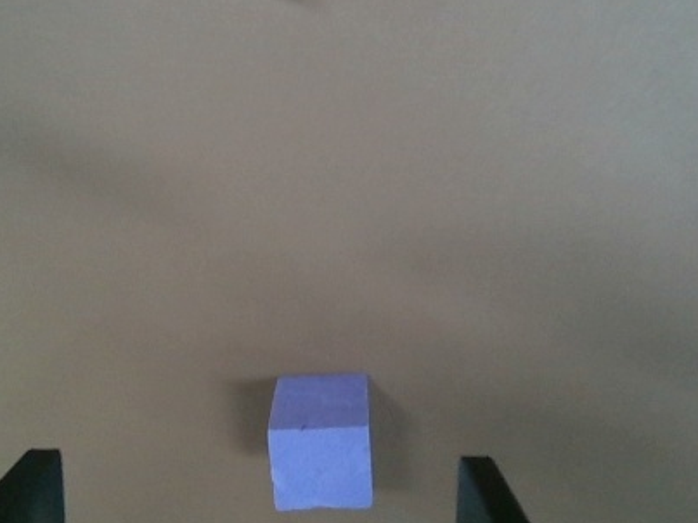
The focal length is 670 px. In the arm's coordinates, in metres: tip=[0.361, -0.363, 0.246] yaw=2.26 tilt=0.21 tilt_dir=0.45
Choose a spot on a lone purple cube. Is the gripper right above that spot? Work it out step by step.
Lone purple cube: pixel (323, 440)
Spot straight below the gripper: (306, 214)
Error right in the picture ≈ 0.010 m
Error up in the picture ≈ -0.121 m
Picture right, in the arm's axes = (cos(yaw), sin(yaw)) = (cos(2.26), sin(2.26)) = (-0.636, 0.772)
Picture up, in the arm's axes = (-sin(yaw), cos(yaw)) = (-0.772, -0.636)
Move = error right × picture right + error up × picture up = 0.010 × (-0.636, 0.772) + (-0.121) × (-0.772, -0.636) = (0.087, 0.085) m
New position = tip + move = (0.361, -0.363) + (0.087, 0.085) = (0.448, -0.278) m
Distance to move = √(0.087² + 0.085²) = 0.122 m
Lined up (within 0.02 m)? 0.122 ≥ 0.02, so no
